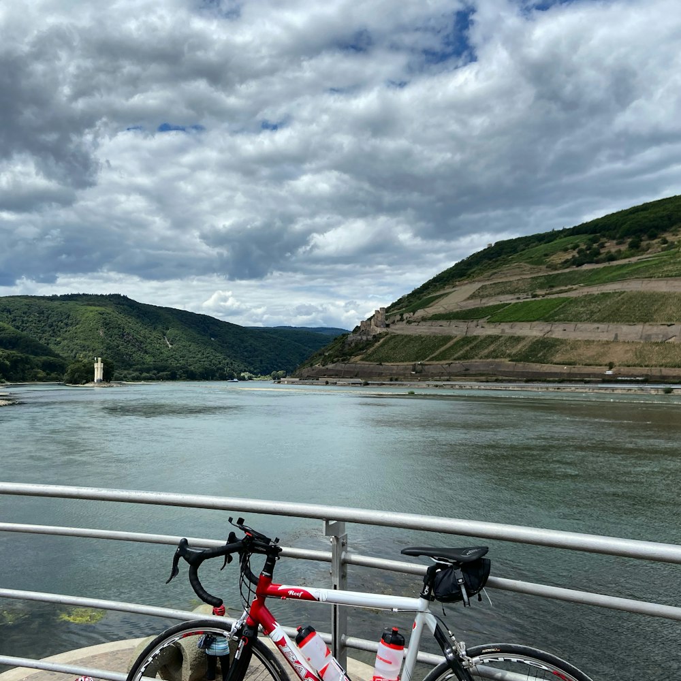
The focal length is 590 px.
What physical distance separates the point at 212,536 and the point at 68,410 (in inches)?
1899

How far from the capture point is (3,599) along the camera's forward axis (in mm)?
8156

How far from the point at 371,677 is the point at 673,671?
4923 millimetres

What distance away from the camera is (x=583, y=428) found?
1432 inches

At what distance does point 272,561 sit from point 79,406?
66369mm

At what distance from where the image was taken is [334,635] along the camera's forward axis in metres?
2.86

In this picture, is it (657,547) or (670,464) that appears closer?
(657,547)

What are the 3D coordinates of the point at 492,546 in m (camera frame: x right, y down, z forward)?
(3.12, 4.22, 12.12)

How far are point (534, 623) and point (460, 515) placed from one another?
6.57 meters

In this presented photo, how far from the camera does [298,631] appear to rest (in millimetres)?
2480

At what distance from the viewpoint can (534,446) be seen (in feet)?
92.7

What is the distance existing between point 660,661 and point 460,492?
33.9 ft

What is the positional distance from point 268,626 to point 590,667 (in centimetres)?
619

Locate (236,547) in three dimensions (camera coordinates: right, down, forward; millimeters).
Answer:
(-443, 882, 2525)

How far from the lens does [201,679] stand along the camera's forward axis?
2.82 m

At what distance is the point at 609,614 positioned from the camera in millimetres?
8711

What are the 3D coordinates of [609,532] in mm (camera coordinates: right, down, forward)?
(5878, 4184, 12914)

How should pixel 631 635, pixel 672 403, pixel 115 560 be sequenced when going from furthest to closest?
pixel 672 403 → pixel 115 560 → pixel 631 635

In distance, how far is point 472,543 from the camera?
39.9 feet

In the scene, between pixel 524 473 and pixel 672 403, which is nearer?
pixel 524 473

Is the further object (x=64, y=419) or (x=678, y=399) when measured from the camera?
(x=678, y=399)

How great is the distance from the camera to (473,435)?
33.1 meters

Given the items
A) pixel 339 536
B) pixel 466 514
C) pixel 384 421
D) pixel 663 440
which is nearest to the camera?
pixel 339 536
